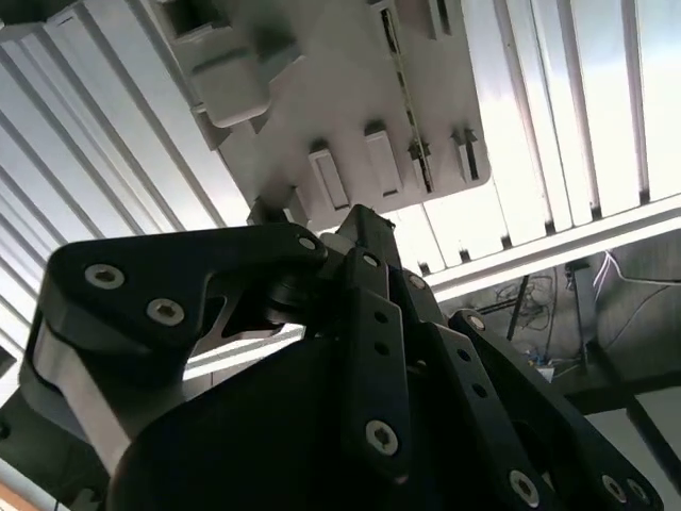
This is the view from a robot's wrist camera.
- farther object (the plate @ (x=319, y=64) | the surface at (x=377, y=312)): The plate @ (x=319, y=64)
- depth reading for the surface at (x=408, y=483): 66 millimeters
- depth reading for the ram @ (x=408, y=106): 323 millimeters
- line length the surface at (x=377, y=312) to the surface at (x=511, y=348): 45 millimeters
- estimated depth of the surface at (x=67, y=152): 364 millimeters
- 3D dist the surface at (x=67, y=152) to the ram @ (x=408, y=106): 294 millimeters
